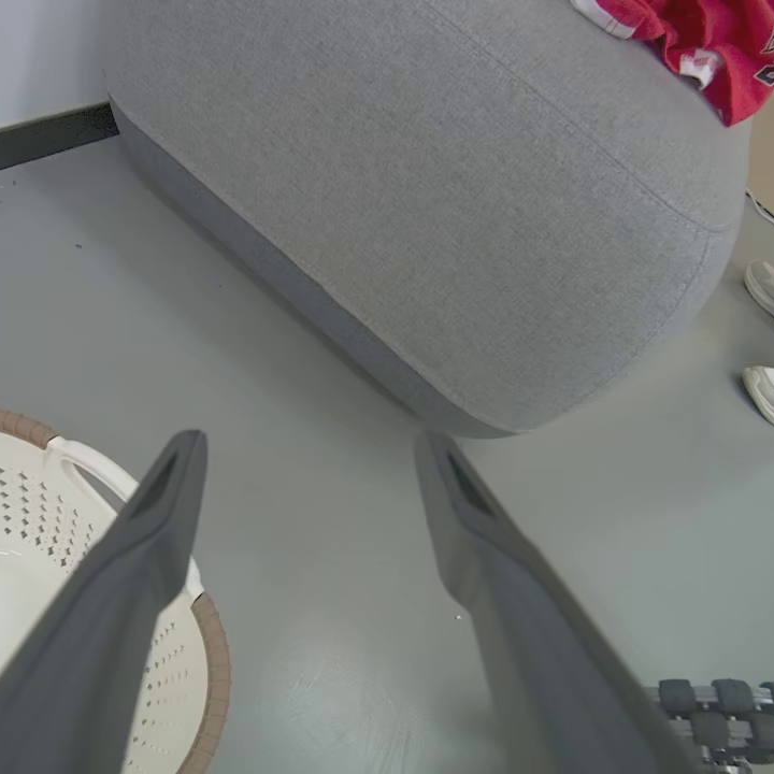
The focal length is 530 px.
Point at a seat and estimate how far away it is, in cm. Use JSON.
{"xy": [452, 204], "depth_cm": 36.6}
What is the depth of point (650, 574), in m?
0.61
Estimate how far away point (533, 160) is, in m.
0.33
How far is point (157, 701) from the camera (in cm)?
29.7
